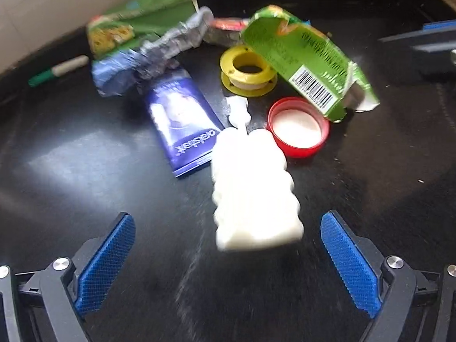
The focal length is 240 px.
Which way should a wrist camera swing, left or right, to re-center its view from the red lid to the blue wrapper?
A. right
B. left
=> B. left
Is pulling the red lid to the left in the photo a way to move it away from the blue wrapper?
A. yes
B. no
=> B. no
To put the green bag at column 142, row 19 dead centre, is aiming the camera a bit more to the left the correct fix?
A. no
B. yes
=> B. yes
